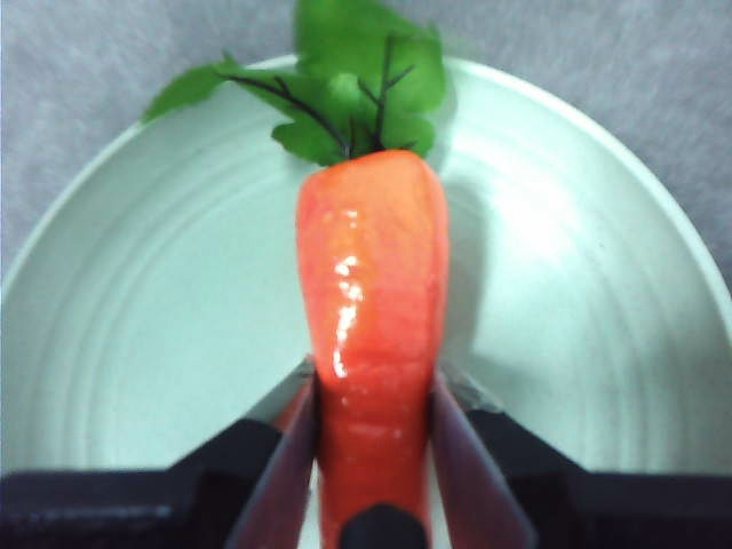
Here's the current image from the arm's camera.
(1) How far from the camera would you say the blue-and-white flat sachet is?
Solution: I can't find the blue-and-white flat sachet in this picture.
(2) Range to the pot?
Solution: This photo doesn't show any pot.
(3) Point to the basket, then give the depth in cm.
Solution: I'd need a view that shows the basket, and this one doesn't.
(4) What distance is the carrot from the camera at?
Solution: Approx. 11.7 cm.
